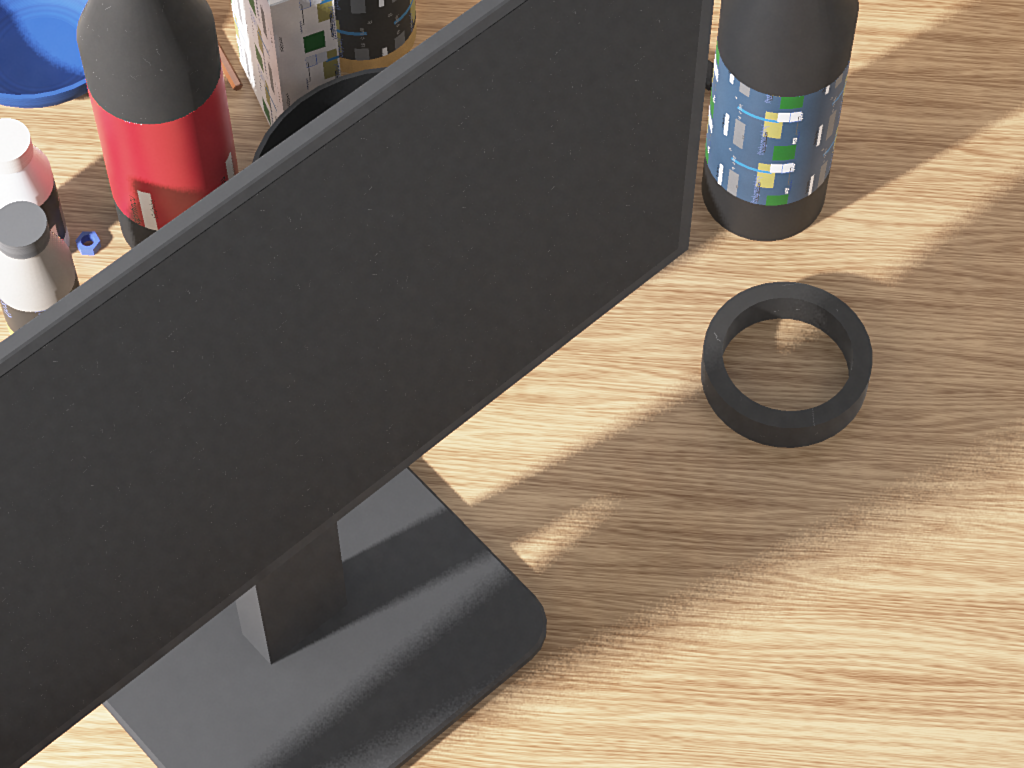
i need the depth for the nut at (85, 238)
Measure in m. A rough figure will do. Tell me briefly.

About 1.6 meters from the camera.

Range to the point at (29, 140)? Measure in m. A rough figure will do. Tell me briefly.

1.5 meters or so.

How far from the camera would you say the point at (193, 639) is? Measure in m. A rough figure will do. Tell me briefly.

It's about 1.5 meters away.

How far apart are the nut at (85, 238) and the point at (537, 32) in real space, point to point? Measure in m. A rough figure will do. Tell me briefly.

About 0.5 meters apart.

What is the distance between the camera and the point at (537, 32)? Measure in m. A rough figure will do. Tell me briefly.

The depth is 1.2 meters.

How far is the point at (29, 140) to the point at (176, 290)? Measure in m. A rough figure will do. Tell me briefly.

approx 0.5 meters

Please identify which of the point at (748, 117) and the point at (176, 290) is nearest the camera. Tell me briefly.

It's the point at (176, 290).

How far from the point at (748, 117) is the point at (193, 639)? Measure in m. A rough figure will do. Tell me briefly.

0.4 meters or so.

